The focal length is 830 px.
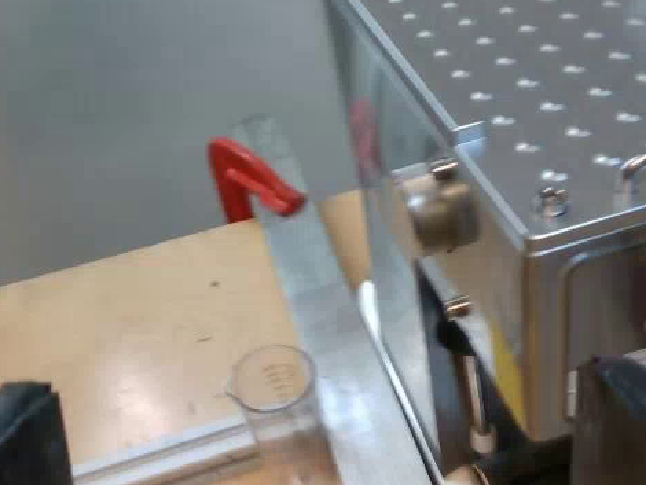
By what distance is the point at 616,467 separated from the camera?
0.108m

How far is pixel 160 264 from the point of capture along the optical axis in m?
0.769

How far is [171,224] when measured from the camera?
148.2cm

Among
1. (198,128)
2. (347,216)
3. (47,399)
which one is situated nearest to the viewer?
(47,399)

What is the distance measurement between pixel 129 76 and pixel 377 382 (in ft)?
2.913

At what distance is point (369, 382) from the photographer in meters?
0.562

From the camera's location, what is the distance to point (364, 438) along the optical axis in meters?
0.529

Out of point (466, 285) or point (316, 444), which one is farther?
point (316, 444)

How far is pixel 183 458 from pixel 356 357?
0.137 metres

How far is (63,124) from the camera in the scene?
4.327ft

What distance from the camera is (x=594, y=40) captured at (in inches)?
12.44

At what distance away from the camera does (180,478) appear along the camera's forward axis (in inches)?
22.61

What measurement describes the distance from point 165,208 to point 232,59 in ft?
0.973

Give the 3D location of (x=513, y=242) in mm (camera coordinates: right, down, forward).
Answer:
(58, 0, 257)

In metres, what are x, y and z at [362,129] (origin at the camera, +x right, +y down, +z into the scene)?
(0.020, -0.059, 0.435)

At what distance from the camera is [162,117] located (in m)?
1.352

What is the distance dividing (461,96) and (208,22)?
1.045 m

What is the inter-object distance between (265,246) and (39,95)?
68.7 cm

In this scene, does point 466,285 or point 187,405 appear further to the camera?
point 187,405

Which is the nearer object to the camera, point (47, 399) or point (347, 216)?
point (47, 399)

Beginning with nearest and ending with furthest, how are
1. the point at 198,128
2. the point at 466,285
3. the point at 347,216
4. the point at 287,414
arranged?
the point at 466,285, the point at 287,414, the point at 347,216, the point at 198,128

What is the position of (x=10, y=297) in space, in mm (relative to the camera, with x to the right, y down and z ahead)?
(-290, 51, 770)

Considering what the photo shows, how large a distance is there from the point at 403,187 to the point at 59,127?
110.3 cm
